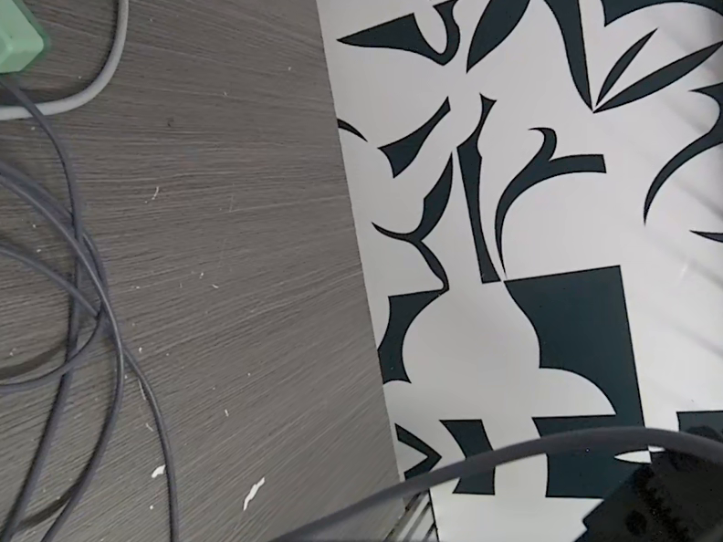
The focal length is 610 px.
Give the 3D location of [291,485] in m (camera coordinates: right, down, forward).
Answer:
(-0.066, 0.190, 0.577)

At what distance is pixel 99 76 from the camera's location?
0.430m

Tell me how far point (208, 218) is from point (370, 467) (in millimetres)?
366

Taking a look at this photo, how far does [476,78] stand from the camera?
2.482ft

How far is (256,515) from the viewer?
1.727ft

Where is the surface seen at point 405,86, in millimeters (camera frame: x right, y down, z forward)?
(57, -224, 795)

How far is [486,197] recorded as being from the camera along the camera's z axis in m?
0.772

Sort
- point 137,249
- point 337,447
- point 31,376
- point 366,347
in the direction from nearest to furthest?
point 31,376 → point 137,249 → point 337,447 → point 366,347

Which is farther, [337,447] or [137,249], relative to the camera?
[337,447]

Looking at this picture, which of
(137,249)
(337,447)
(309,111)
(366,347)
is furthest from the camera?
(366,347)

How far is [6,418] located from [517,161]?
0.601 metres

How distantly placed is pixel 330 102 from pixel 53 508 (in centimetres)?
54.1

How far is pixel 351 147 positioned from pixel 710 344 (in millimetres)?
487

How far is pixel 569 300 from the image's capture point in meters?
0.747

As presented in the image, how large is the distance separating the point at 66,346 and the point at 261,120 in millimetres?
312

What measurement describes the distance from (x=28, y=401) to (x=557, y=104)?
2.023 ft

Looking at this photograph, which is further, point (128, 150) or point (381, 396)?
point (381, 396)

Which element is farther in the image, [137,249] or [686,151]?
[686,151]

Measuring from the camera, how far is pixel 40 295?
14.48 inches

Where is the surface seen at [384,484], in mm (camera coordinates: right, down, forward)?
(28, 247, 759)

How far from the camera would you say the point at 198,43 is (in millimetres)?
540

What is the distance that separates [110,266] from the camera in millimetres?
419

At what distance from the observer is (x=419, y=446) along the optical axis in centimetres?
86.1
